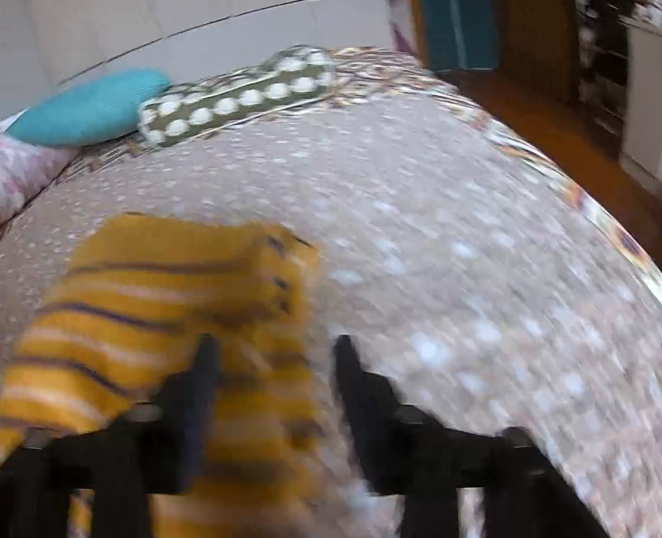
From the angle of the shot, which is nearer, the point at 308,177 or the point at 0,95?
the point at 308,177

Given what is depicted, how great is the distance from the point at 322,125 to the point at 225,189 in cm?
21.3

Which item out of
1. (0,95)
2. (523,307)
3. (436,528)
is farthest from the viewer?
(0,95)

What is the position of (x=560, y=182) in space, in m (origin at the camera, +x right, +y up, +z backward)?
(0.256, 0.088, -0.336)

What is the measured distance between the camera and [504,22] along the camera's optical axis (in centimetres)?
224.8

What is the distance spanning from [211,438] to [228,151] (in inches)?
19.03

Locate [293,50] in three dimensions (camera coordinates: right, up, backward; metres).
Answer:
(-0.064, 0.451, -0.662)

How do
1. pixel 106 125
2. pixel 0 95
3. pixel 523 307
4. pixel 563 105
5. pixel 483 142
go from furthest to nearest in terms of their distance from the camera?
pixel 563 105 → pixel 0 95 → pixel 106 125 → pixel 483 142 → pixel 523 307

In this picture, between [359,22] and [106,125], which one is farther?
[359,22]

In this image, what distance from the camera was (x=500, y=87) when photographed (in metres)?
2.26

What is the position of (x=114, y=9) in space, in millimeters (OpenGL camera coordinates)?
(-1184, 1491, -1423)

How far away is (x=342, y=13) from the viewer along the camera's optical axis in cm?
169.6

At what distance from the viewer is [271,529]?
14.7 centimetres

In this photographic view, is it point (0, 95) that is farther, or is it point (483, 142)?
point (0, 95)

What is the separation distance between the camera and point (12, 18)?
1.14 m

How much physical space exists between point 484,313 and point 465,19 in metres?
3.20

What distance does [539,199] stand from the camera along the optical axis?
31.2cm

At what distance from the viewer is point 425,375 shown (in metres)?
0.21

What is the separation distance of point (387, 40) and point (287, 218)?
77.73 inches

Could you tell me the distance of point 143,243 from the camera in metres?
0.24

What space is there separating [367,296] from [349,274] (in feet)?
0.09

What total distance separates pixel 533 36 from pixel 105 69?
115.06 inches

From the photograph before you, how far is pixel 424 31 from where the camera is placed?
2431 millimetres
